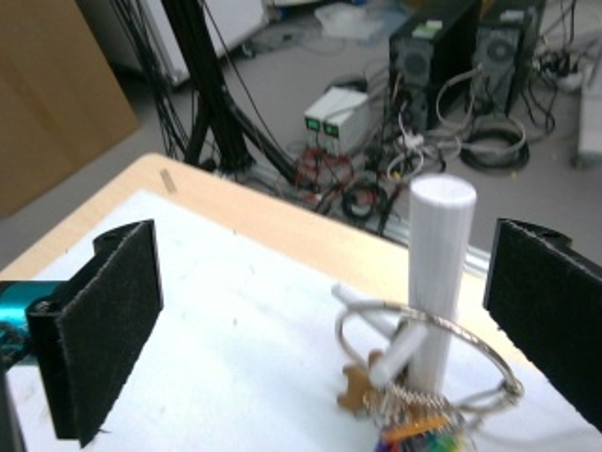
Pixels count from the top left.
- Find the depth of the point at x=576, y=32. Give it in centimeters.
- Approx. 180.8 centimeters
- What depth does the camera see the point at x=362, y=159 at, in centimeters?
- Approx. 154.6 centimeters
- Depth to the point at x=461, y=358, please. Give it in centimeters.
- Approx. 34.9 centimeters
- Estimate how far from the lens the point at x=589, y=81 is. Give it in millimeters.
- Approx. 1439 millimeters
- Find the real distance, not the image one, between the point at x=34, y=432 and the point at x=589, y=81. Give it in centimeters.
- Approx. 177.1 centimeters
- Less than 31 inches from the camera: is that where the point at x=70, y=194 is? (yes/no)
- No
